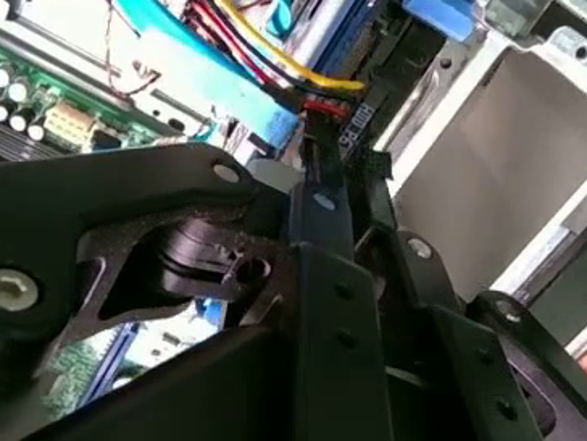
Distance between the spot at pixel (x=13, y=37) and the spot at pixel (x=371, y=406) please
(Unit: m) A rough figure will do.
around 0.29 metres
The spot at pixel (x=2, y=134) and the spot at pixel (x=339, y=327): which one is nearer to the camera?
the spot at pixel (x=339, y=327)
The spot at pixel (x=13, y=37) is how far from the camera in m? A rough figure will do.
around 0.31 metres
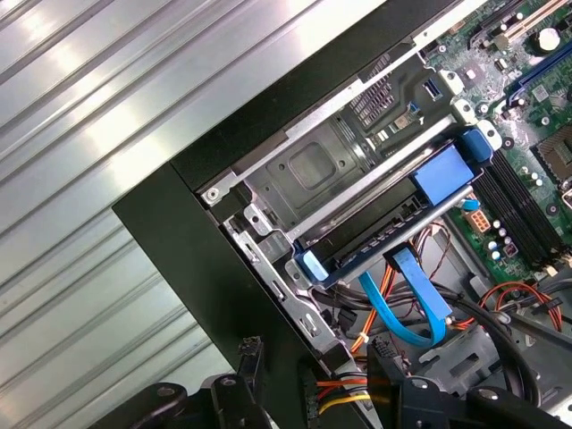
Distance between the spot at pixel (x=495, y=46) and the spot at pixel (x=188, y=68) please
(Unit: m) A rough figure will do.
around 0.29 metres
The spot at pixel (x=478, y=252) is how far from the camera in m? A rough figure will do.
around 0.33 metres
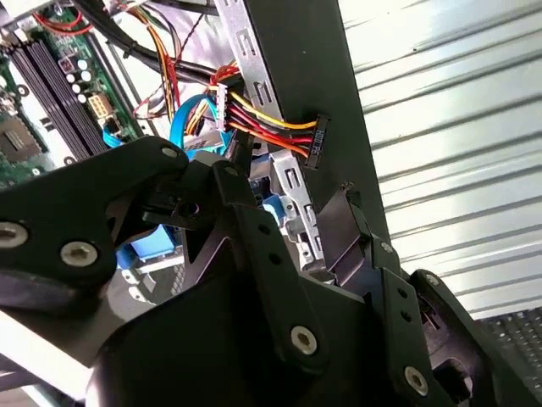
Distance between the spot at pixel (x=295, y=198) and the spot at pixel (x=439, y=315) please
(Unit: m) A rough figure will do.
around 0.10 metres
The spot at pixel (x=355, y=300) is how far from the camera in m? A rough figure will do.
around 0.09 metres
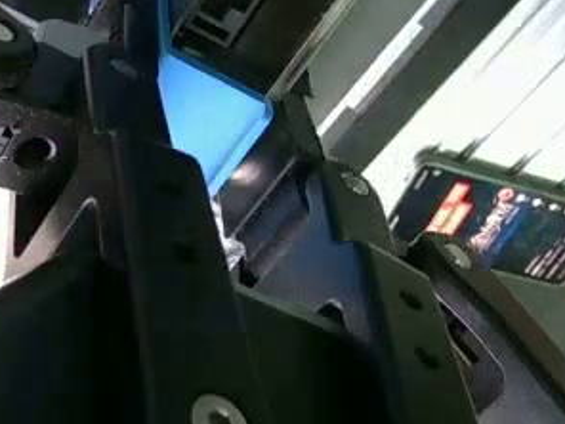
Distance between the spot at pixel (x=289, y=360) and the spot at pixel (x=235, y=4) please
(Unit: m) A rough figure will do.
around 0.07 metres
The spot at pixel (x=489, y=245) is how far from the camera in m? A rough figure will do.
around 0.59 metres
